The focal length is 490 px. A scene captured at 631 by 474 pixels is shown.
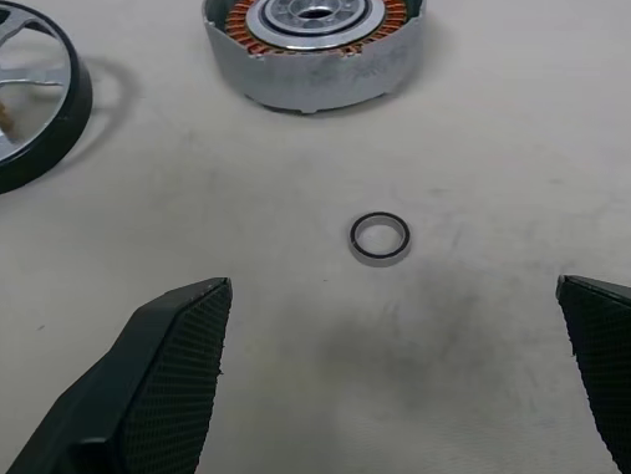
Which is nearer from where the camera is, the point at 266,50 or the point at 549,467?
the point at 549,467

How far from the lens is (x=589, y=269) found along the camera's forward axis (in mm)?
145

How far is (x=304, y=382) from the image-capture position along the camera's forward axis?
0.131m

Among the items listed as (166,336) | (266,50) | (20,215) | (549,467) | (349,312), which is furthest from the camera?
(266,50)

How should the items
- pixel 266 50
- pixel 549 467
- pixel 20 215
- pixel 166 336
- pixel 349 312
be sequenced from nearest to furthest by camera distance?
pixel 166 336
pixel 549 467
pixel 349 312
pixel 20 215
pixel 266 50

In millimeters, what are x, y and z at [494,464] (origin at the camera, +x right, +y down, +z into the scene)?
(43, 55, 116)

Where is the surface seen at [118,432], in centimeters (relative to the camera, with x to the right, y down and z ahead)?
(-2.2, 2.2, 5.7)

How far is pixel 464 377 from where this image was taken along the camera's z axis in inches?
5.09

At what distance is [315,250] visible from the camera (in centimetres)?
15.4

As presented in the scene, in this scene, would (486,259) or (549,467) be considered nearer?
(549,467)

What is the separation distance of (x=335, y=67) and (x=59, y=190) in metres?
0.108

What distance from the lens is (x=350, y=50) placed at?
0.620 ft

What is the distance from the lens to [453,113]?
0.609 ft

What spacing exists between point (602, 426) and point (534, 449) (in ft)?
0.126

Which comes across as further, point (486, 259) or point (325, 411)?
point (486, 259)

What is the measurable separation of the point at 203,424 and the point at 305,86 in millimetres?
141

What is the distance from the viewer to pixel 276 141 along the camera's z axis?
0.183m

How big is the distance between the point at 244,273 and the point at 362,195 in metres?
0.047

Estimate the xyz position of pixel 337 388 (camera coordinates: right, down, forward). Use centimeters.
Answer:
(0.6, 4.0, 13.0)

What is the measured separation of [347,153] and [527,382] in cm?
9.5

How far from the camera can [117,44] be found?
0.223 m

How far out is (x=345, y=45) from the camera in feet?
0.623
